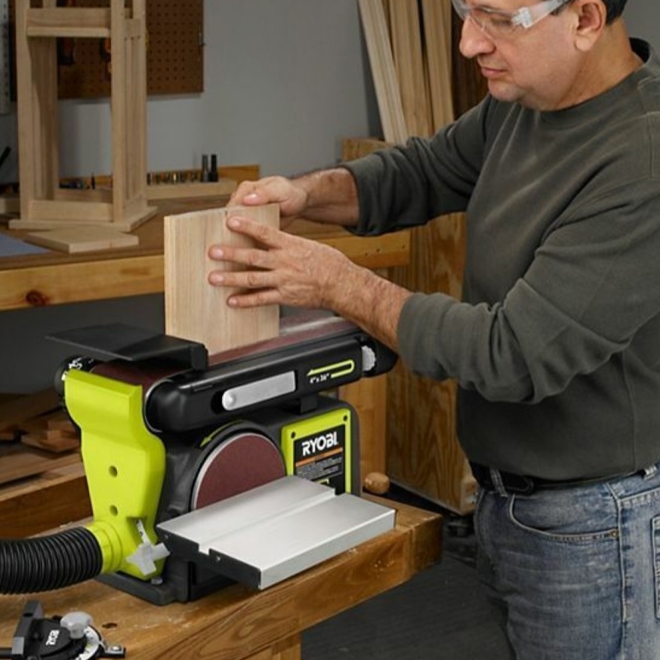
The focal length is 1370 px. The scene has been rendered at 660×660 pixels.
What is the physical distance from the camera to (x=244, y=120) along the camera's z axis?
13.7 ft

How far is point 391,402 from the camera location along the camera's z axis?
4.30m

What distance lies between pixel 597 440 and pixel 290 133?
2.61m

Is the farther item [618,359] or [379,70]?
[379,70]

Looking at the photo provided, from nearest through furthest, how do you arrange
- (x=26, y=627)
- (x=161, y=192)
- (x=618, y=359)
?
(x=26, y=627), (x=618, y=359), (x=161, y=192)

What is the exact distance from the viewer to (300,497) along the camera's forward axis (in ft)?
5.32

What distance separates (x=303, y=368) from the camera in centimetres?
168

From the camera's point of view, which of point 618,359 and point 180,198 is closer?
point 618,359

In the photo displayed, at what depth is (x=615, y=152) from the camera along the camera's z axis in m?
1.71

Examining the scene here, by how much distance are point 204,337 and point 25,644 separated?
426 mm

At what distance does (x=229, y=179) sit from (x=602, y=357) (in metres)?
2.53

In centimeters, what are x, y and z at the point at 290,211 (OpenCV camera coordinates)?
(-6, -17, 200)

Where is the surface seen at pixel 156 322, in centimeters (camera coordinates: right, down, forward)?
(-52, -2, 414)

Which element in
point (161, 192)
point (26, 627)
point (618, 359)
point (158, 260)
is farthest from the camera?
point (161, 192)

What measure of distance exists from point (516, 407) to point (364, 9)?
2.67m

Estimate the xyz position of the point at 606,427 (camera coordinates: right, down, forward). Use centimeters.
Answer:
(37, 13, 185)

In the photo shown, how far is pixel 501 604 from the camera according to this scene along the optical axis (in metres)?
2.07

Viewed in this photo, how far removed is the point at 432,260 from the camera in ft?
13.2

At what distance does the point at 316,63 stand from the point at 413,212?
222cm

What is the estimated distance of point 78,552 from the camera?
1518 millimetres

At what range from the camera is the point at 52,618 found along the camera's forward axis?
4.97 feet

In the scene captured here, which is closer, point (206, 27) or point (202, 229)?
point (202, 229)

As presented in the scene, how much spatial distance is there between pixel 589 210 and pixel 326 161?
2766 millimetres
